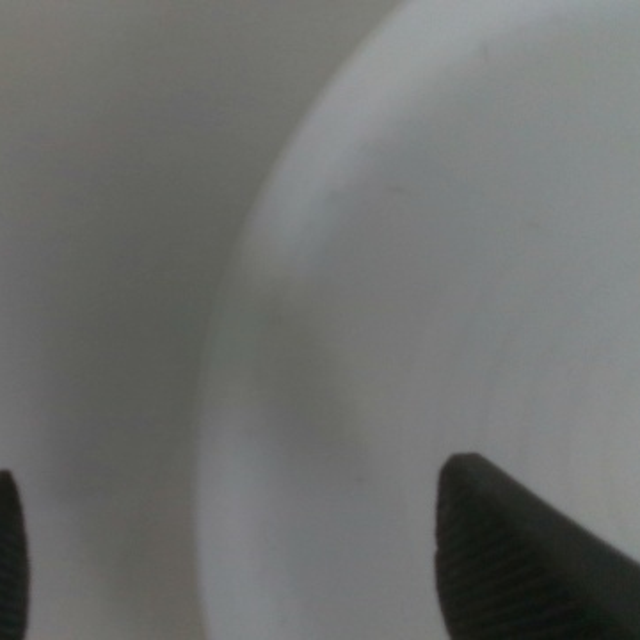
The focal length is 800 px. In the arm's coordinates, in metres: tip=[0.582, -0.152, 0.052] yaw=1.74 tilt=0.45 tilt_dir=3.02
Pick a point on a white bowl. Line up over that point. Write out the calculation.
White bowl: pixel (532, 320)
Where the gripper would land: (224, 514)
Gap right in the image ≈ 0.056 m
Gap up in the image ≈ 0.030 m
Image right, in the arm's axes = (cos(yaw), sin(yaw)) = (cos(1.74), sin(1.74)) = (-0.168, 0.986)
Image up, in the arm's axes = (-sin(yaw), cos(yaw)) = (-0.986, -0.168)
Move = gap right * image right + gap up * image up = 0.056 * (-0.168, 0.986) + 0.030 * (-0.986, -0.168) = (-0.039, 0.050) m
Goal = tip + move = (0.582, -0.152) + (-0.039, 0.050) = (0.543, -0.102) m
Length of the move = sqrt((-0.039)^2 + 0.050^2) = 0.063 m
Lined up already (within 0.02 m)? 0.063 >= 0.02, so no
